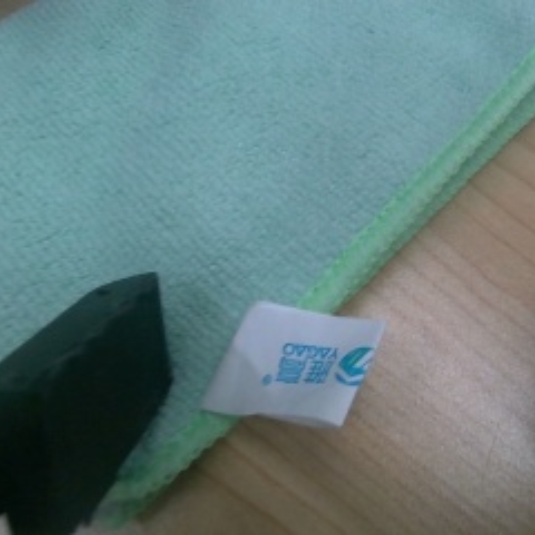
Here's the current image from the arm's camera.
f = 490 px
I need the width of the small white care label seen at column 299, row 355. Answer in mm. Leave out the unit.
28
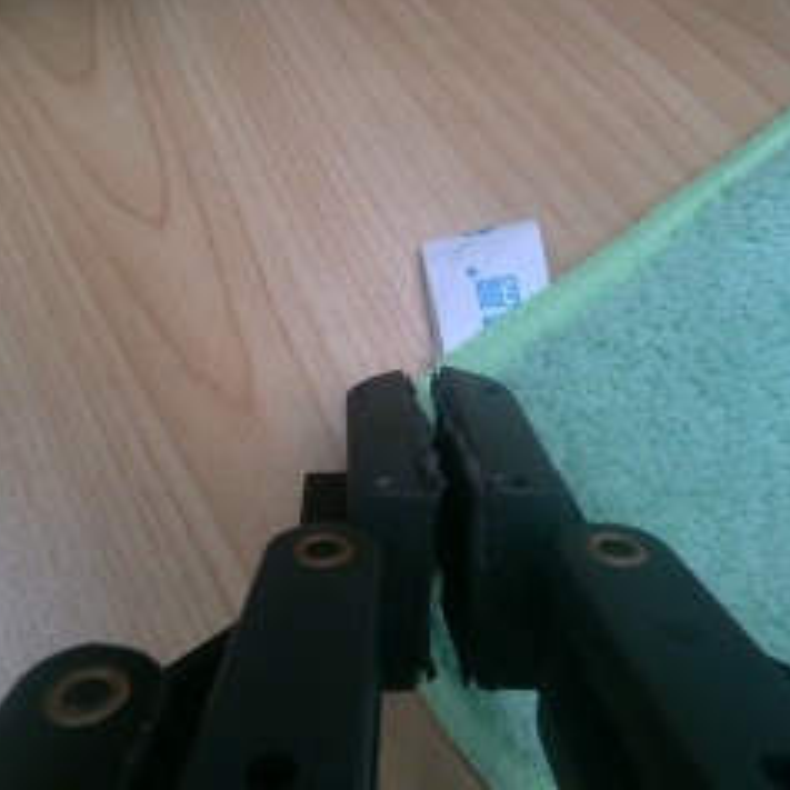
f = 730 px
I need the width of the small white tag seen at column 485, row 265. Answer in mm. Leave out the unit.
21
